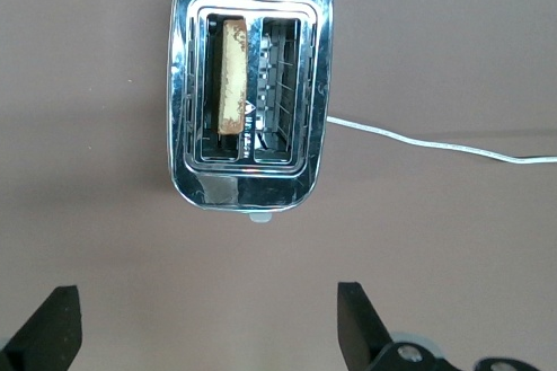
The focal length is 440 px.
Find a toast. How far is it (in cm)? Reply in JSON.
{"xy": [233, 91], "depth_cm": 38.8}
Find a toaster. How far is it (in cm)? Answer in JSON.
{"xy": [253, 187], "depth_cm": 43.3}
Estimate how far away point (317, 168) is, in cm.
43.8
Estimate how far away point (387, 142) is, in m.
0.616
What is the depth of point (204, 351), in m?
0.669
